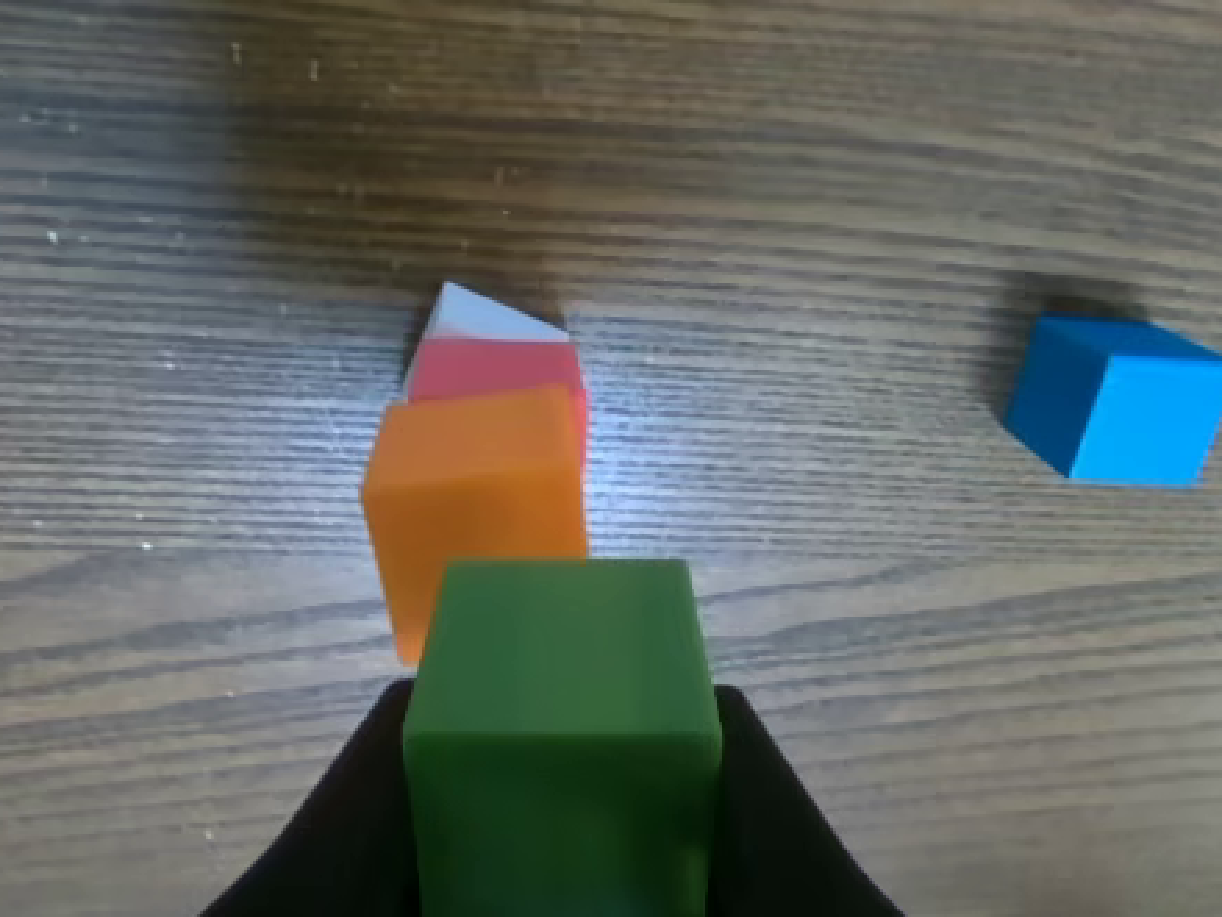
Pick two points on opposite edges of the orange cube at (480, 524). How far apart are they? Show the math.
Real span ≈ 2.5 cm
Edges: (371, 537), (584, 512)
Apparent span = √((584 - 371)² + (537 - 512)²) = 214 px
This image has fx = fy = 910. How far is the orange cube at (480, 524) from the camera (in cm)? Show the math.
Distance from the camera = focal length × real span / apparent span = 910 × 2.5 / 214 = 10.6 cm
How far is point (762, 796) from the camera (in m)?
0.077
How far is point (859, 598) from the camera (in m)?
0.211
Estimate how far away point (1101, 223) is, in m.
0.178
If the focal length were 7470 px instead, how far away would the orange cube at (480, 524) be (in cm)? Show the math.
Distance from the camera = focal length × real span / apparent span = 7470 × 2.5 / 214 = 87.3 cm
